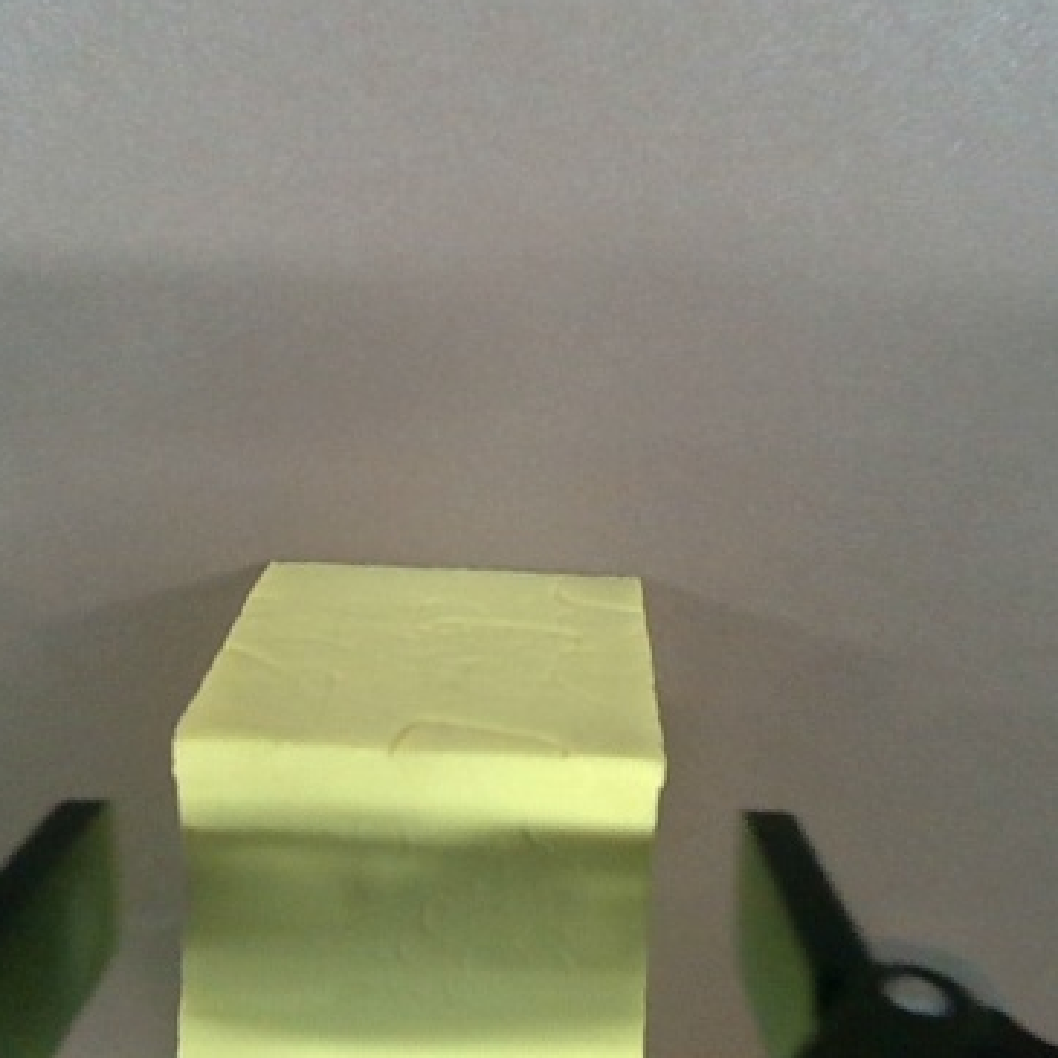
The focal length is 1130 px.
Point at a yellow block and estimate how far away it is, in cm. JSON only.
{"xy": [421, 749], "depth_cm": 13.6}
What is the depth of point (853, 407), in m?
0.182
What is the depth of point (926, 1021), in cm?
10.2
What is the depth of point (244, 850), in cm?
13.8
